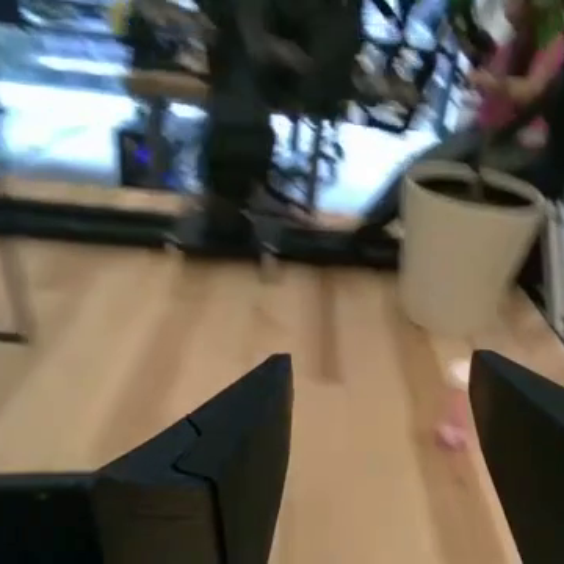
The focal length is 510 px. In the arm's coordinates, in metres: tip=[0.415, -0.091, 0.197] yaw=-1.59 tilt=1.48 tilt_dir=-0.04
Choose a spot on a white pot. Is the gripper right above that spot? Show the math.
White pot: pixel (470, 249)
Where the gripper would land: below the picture
Offset right in the picture ≈ 0.126 m
Offset up in the picture ≈ 0.334 m
Picture right, in the arm's axes = (cos(yaw), sin(yaw)) = (cos(-1.59), sin(-1.59)) = (-0.019, -1.000)
Picture up, in the arm's axes = (-sin(yaw), cos(yaw)) = (1.000, -0.019)
Move = offset right * picture right + offset up * picture up = 0.126 * (-0.019, -1.000) + 0.334 * (1.000, -0.019) = (0.332, -0.132) m
Target = tip + move = (0.415, -0.091) + (0.332, -0.132) = (0.747, -0.223) m
Length of the move = sqrt(0.332^2 + (-0.132)^2) = 0.357 m
Lined up (within 0.02 m)? 0.357 >= 0.02, so no
